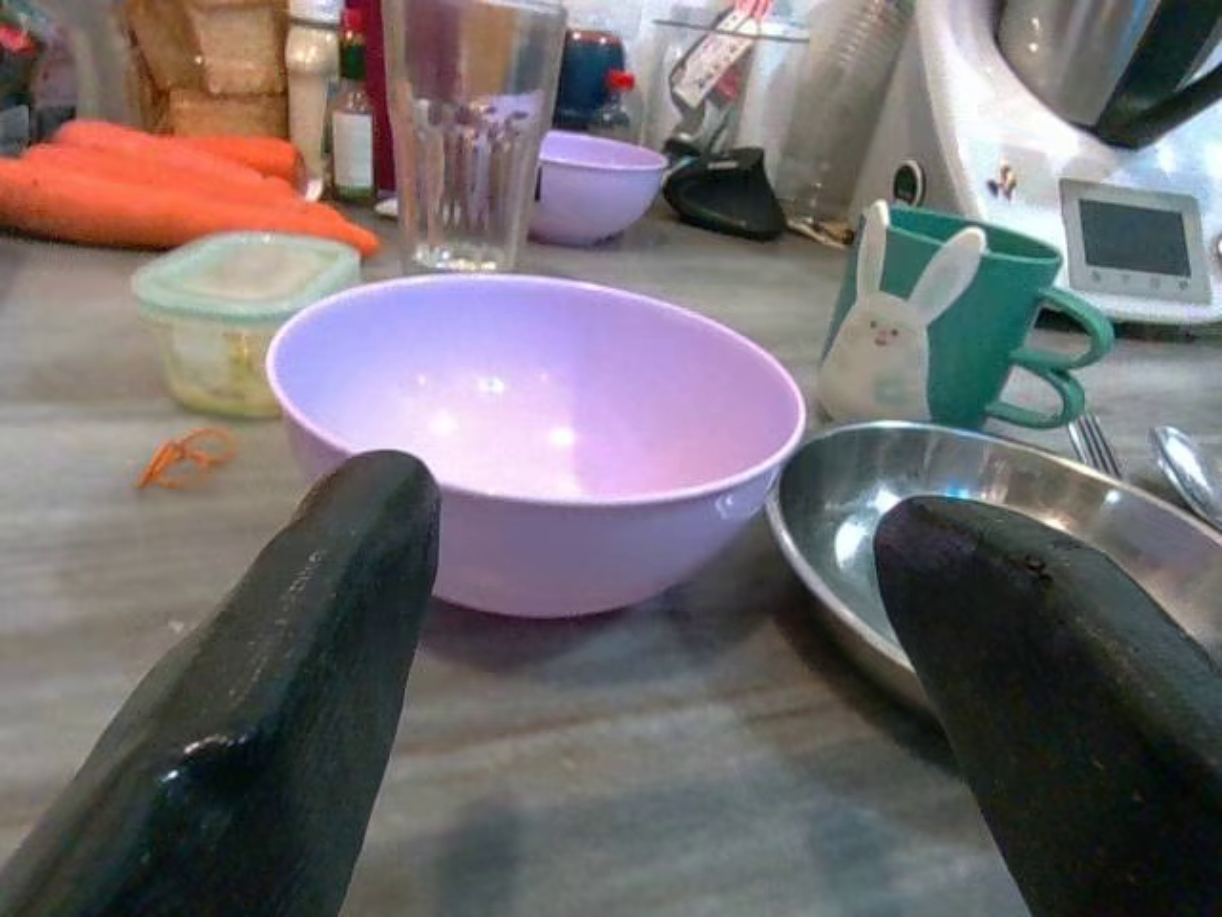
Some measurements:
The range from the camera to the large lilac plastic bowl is 262mm.
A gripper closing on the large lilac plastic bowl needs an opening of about 120mm.
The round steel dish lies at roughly 254mm from the camera.
